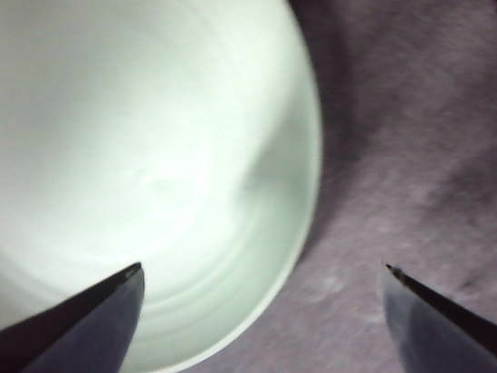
To line the gripper up with the pale green plate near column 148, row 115, it needs to move 4.9 centimeters to the left.
Seen from the camera, the pale green plate lies at a depth of 16.6 centimeters.
In the wrist camera image, pointing straight at the pale green plate requires the gripper to move up.
